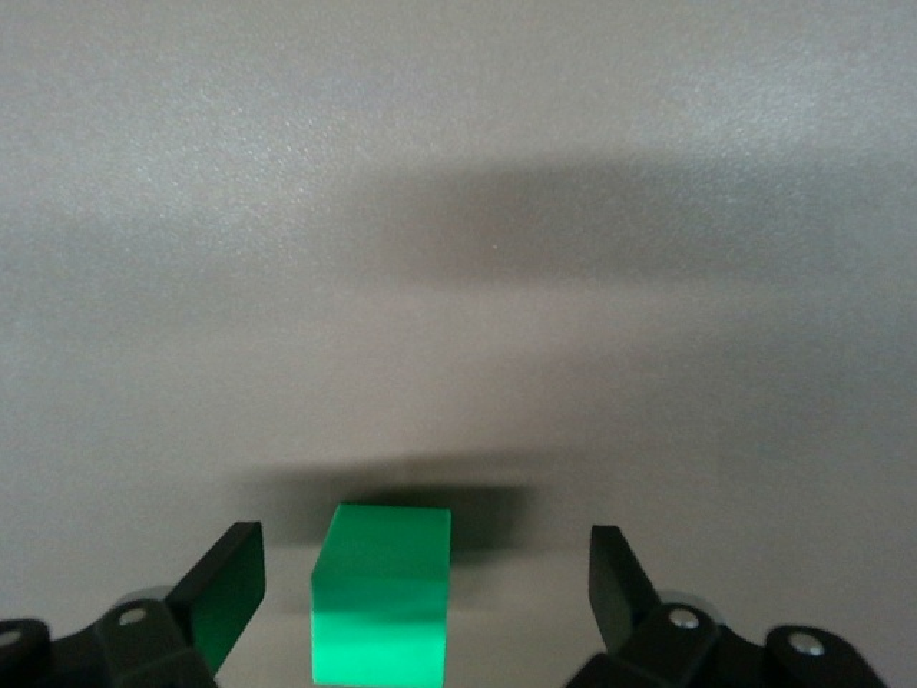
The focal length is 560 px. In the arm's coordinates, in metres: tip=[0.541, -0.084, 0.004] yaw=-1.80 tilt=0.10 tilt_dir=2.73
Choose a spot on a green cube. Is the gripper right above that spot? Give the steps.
Green cube: at (380, 576)
Spot straight below the gripper: (428, 560)
Offset right in the image ≈ -0.009 m
Offset up in the image ≈ 0.011 m, ignoring height (the point only appears below the landing spot because of the viewpoint)
Image right, in the arm's axes = (cos(yaw), sin(yaw)) = (cos(-1.80), sin(-1.80)) = (-0.227, -0.974)
Image up, in the arm's axes = (-sin(yaw), cos(yaw)) = (0.974, -0.227)
Move = offset right · image right + offset up · image up = -0.009 · (-0.227, -0.974) + 0.011 · (0.974, -0.227) = (0.013, 0.006) m
Target = tip + move = (0.541, -0.084) + (0.013, 0.006) = (0.554, -0.078) m
Distance to move = √(0.013² + 0.006²) = 0.014 m
Lined up (within 0.02 m)? 0.014 < 0.02, so yes
